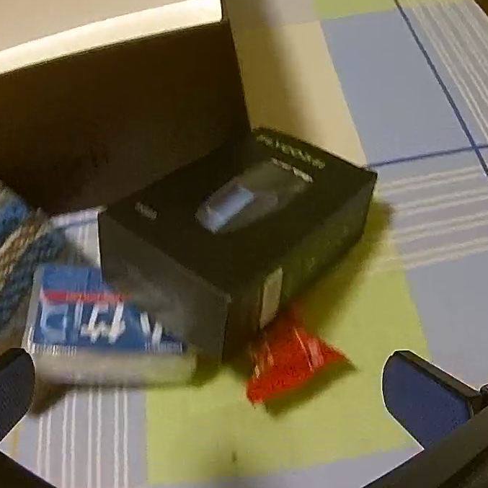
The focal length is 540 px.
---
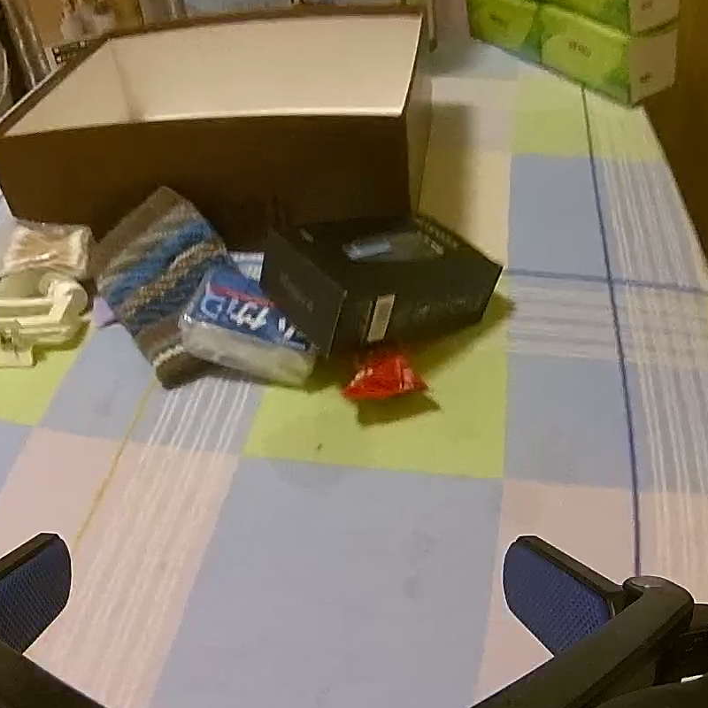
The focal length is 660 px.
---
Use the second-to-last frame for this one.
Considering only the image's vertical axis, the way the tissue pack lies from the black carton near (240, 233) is down.
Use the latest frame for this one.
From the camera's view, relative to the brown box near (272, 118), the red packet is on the right.
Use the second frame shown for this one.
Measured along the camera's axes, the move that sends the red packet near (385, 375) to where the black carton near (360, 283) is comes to 2 centimetres left, 5 centimetres up and 2 centimetres back.
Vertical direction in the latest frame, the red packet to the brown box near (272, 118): up.
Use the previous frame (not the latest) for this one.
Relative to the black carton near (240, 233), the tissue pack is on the left in the image.
